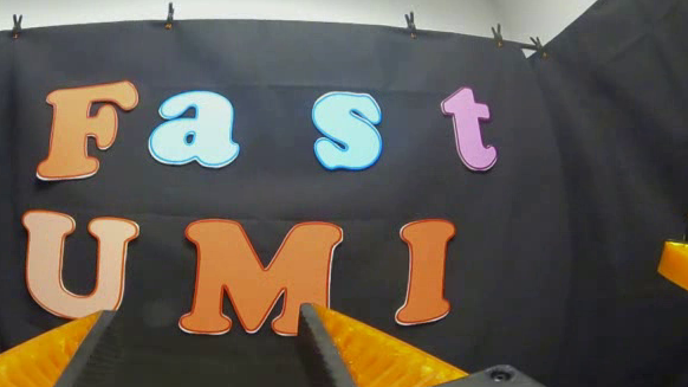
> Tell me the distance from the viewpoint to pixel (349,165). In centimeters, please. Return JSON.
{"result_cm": 74.1}
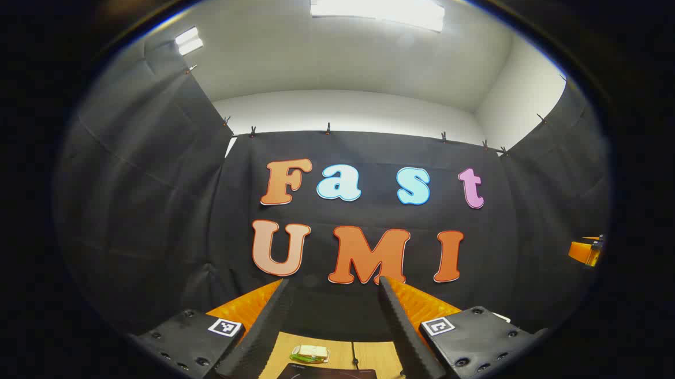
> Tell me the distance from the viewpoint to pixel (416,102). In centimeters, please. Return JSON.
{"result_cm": 204.5}
